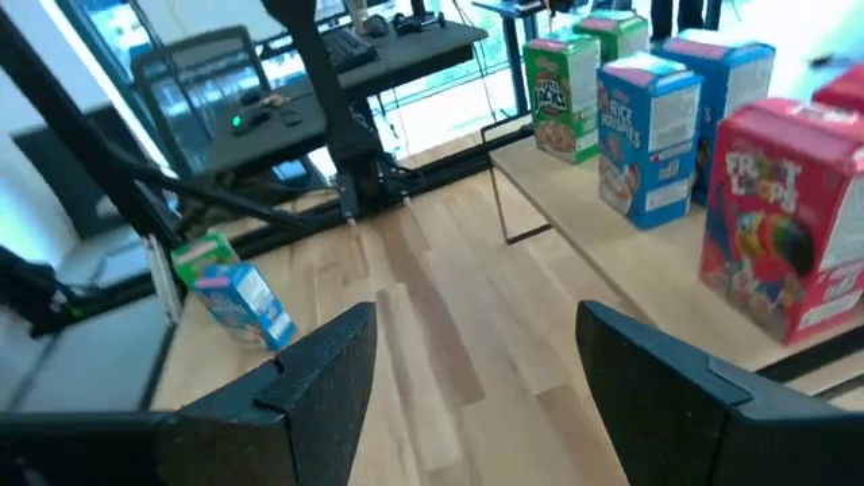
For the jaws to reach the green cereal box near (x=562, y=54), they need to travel ten centimetres to the right, eight centimetres up and thirty-five centimetres forward.
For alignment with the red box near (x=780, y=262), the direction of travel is right.
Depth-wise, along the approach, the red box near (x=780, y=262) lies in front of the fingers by twelve centimetres.
